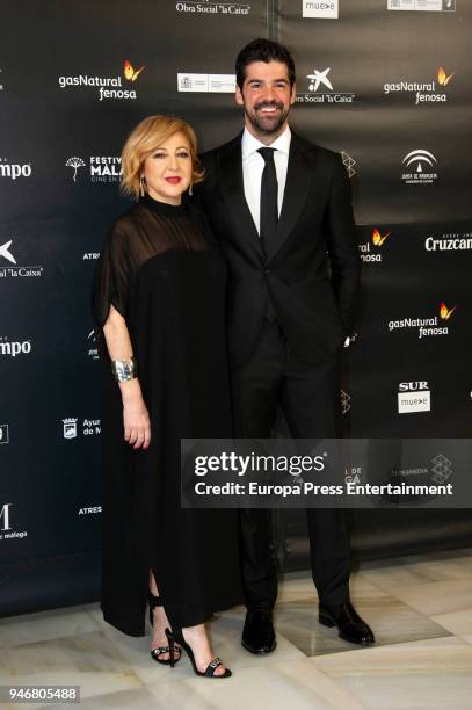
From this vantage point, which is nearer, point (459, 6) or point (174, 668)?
point (174, 668)

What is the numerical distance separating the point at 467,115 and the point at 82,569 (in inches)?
90.5

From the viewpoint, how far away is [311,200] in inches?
123

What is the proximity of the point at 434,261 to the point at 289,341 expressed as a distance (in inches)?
41.9

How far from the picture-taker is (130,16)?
3.41 meters

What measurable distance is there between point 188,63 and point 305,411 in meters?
1.32

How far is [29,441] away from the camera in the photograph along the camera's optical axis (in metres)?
3.46

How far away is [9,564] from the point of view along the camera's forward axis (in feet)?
11.5

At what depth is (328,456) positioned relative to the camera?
323 centimetres

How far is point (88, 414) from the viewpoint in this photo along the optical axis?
3.55 m

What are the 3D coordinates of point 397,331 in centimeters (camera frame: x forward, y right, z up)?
(389, 64, 9)

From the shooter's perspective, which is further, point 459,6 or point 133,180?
point 459,6

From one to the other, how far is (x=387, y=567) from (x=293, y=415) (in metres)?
1.10

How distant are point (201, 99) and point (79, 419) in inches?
48.5

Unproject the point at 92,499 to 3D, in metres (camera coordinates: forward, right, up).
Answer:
(3.59, -0.53, -0.53)

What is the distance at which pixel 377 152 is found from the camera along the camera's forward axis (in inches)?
149

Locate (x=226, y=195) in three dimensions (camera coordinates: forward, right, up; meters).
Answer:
(3.10, -0.03, 0.50)

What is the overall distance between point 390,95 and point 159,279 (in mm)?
1483

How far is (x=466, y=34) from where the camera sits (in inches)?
152

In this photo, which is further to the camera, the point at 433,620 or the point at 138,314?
the point at 433,620

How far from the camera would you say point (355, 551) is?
156 inches
